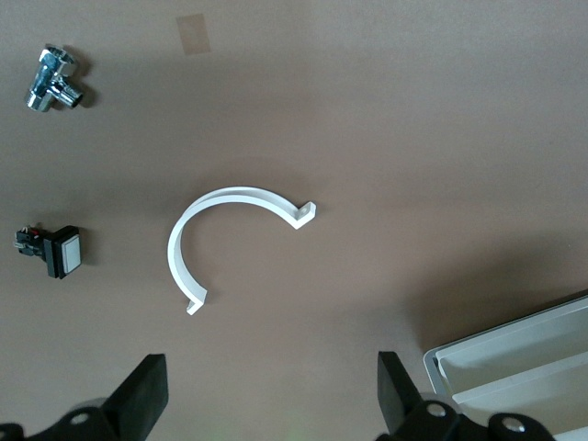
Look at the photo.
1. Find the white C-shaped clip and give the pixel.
175,244
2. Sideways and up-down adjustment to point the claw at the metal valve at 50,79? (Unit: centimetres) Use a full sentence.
To aim the arm at the metal valve at 50,79, jog it 20 centimetres to the left and 17 centimetres up.
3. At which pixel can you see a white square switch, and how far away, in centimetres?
55,253, 37 centimetres
